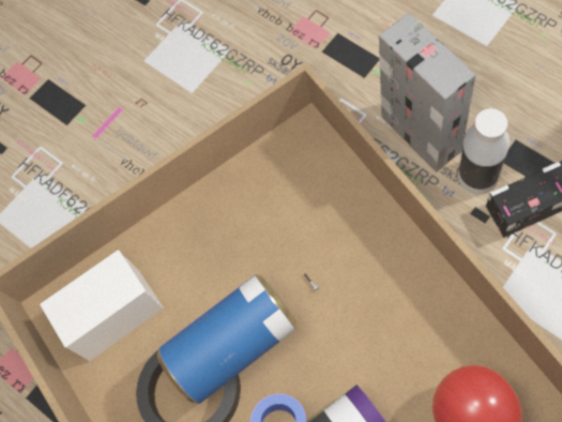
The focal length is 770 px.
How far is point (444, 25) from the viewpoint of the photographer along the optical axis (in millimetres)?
912

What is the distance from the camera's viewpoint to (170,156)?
812 millimetres

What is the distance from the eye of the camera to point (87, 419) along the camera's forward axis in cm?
78.8

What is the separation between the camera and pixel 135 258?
2.804 feet

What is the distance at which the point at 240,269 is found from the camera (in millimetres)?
834

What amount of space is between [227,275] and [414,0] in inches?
15.98

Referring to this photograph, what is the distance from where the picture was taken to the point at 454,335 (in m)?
0.776

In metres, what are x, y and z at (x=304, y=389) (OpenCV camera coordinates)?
(0.024, 0.179, 0.778)

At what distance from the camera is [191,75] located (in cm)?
93.4

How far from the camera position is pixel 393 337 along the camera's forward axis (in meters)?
0.784

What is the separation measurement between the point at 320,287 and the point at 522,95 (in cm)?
32.2

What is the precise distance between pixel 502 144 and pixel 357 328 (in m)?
0.238

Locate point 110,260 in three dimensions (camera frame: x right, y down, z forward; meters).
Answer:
(-0.170, 0.050, 0.792)

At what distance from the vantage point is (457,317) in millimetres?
782

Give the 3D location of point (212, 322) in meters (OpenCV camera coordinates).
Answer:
(-0.063, 0.103, 0.723)
